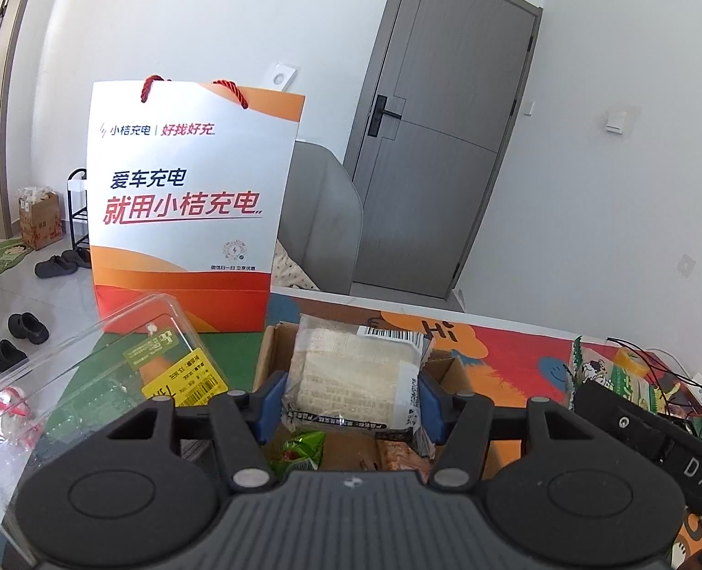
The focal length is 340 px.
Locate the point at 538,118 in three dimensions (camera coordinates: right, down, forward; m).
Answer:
(0.948, -0.855, 1.400)

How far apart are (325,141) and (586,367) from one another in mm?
1732

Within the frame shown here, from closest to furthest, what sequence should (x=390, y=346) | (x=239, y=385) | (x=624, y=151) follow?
1. (x=390, y=346)
2. (x=239, y=385)
3. (x=624, y=151)

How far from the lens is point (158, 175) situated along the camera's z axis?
0.257 m

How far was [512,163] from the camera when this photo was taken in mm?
1622

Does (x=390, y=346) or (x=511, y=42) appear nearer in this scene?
(x=390, y=346)

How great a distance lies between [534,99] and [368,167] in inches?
39.54

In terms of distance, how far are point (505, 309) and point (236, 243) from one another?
1497mm

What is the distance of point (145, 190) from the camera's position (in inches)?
10.16

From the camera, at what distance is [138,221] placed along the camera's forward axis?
269 mm

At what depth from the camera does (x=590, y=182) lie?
1.046 metres

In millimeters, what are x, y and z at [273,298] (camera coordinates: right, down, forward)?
(-104, 19, 455)

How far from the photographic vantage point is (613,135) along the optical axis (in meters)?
0.901

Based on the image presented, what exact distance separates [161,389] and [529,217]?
5.341 feet

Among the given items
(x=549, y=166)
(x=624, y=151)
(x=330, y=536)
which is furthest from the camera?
(x=549, y=166)

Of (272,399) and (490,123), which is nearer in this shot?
(272,399)

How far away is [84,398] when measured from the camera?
0.202m

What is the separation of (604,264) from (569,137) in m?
0.612

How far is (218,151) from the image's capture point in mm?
268

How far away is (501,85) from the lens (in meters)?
1.535

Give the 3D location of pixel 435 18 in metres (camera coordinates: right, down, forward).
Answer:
(0.441, -1.406, 1.347)

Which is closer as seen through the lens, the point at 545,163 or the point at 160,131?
the point at 160,131

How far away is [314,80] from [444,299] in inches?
59.88
